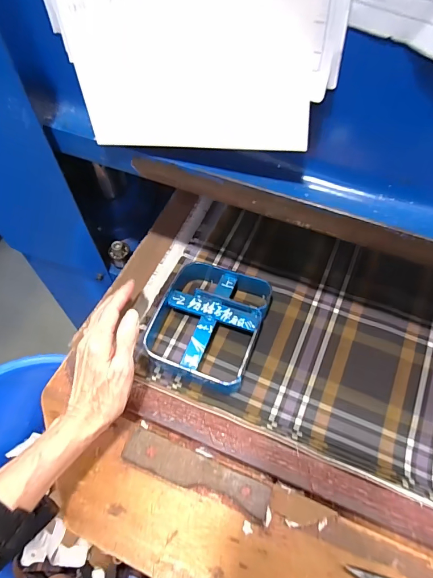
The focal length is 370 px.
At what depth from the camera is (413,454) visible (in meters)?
0.358

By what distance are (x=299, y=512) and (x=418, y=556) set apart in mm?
115

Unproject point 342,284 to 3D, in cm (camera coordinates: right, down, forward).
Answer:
(15.6, -0.2, 46.8)

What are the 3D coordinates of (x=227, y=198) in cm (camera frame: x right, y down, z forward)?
(0.9, -7.9, 35.0)

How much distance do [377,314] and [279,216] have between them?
0.194 m

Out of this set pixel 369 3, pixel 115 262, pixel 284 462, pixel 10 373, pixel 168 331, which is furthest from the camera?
pixel 10 373

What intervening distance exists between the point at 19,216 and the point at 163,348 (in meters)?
1.296

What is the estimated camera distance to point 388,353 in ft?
1.367

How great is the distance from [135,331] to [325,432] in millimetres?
216

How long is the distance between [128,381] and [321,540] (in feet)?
0.795

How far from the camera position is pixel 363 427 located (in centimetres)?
37.5

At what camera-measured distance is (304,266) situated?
0.483 metres

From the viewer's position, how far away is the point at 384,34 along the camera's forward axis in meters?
0.237

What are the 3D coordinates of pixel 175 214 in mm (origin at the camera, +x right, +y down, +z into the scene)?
(-58, -99, 533)

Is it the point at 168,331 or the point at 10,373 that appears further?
the point at 10,373

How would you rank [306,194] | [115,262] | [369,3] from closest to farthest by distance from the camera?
[369,3], [306,194], [115,262]

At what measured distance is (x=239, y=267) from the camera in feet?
1.588

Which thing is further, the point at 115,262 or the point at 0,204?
the point at 0,204

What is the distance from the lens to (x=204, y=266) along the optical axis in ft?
1.591

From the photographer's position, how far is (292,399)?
39.0 cm

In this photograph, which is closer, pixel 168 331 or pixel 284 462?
pixel 284 462

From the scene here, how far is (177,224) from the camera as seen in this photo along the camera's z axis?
528mm

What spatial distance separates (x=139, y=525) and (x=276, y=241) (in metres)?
0.369
